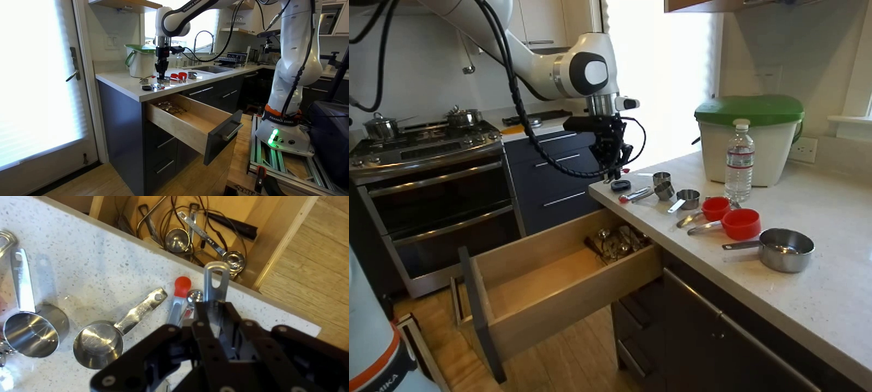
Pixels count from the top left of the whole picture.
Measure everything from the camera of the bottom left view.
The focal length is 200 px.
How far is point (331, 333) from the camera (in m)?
1.26
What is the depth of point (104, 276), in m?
0.24
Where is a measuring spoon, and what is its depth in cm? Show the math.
Position in the image: (214, 293)
Opposite edges: (203, 298), (225, 299)
Size in pixels = sqrt((225 - 203)**2 + (299 - 298)**2) = 22 px
Actual size ~ 1.9 cm
Depth = focal length * actual size / size in pixels = 200 * 1.9 / 22 = 17.3 cm
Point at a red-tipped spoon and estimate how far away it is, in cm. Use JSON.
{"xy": [182, 285], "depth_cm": 22.9}
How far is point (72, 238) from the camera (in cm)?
22.3
